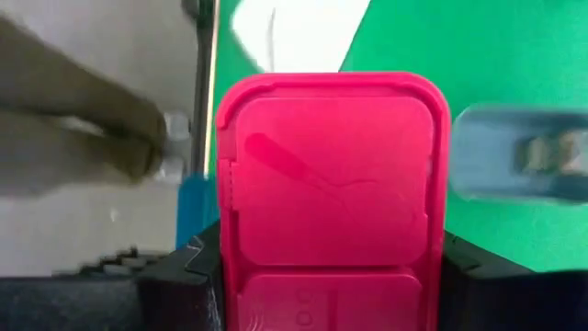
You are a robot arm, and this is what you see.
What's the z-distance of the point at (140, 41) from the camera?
132.8 centimeters
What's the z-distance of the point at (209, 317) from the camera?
5.5 centimeters
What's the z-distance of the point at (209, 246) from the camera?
6.9 centimeters
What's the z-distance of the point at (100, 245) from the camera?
136.3 centimeters
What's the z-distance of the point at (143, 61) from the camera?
132.0 centimeters
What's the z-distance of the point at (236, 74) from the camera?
43.2 centimeters
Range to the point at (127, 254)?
57.9 centimeters
